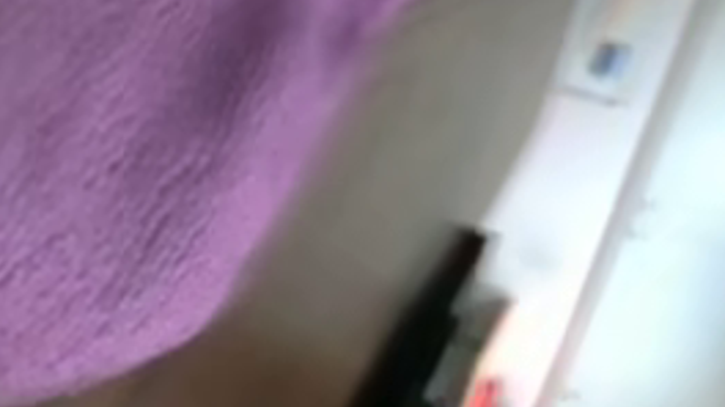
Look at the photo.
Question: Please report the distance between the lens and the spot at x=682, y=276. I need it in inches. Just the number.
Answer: 127.5

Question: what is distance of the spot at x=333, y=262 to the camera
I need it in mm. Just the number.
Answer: 325

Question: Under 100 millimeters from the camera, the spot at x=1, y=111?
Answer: Yes

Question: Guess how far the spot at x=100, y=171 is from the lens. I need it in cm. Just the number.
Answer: 9.3

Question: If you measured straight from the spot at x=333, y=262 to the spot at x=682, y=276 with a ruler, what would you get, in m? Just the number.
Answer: 3.137

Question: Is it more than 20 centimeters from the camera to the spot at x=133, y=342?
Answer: No

